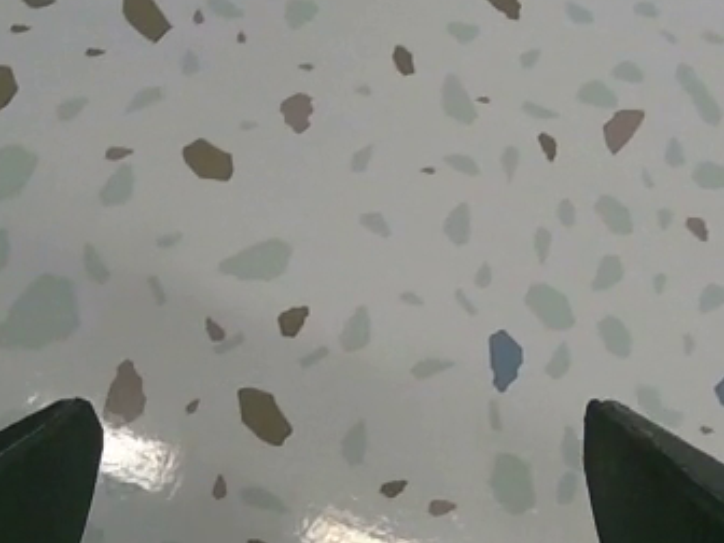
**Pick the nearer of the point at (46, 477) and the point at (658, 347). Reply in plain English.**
The point at (46, 477) is closest.

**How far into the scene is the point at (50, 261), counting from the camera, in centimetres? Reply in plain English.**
Looks like 26.8 centimetres.

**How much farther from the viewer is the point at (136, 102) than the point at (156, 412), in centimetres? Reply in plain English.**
I'd say 4.1 centimetres.

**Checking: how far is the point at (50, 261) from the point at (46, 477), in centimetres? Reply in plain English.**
I'd say 15.4 centimetres.

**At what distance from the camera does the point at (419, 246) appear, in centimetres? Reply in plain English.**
Around 29.7 centimetres.

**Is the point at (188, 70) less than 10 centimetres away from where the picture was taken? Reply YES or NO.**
NO

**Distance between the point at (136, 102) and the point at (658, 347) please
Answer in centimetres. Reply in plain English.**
Roughly 20.6 centimetres in a straight line.

